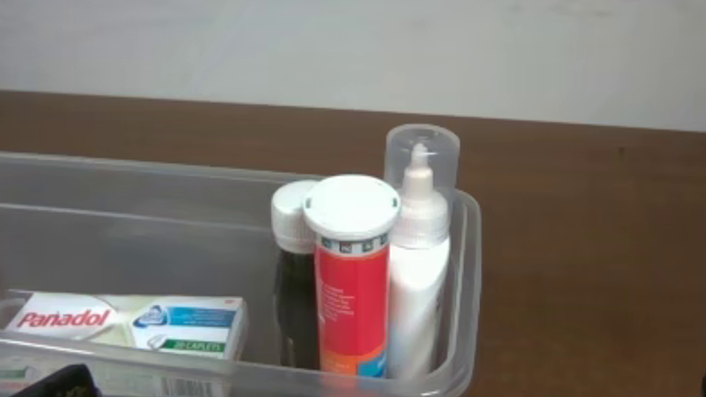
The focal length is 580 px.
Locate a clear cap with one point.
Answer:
(423, 137)

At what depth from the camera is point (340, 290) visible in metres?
0.211

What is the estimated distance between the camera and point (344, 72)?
628 millimetres

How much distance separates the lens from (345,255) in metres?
0.201

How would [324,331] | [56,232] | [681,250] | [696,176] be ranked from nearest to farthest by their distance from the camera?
[324,331], [56,232], [681,250], [696,176]

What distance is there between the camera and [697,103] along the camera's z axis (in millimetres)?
563

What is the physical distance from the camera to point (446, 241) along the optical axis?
9.86 inches

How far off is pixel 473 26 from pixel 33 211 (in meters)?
0.422

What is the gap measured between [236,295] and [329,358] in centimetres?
13.3

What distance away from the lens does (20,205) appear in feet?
1.152

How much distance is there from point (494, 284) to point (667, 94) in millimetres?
329

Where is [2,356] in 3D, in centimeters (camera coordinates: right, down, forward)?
(-12.8, 5.8, 22.0)

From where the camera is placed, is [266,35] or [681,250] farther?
[266,35]

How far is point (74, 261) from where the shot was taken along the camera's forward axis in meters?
0.365

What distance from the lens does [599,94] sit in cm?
58.1

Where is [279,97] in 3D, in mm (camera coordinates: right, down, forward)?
(-82, -113, 658)

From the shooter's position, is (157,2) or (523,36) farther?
(157,2)

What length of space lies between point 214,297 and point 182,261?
30mm
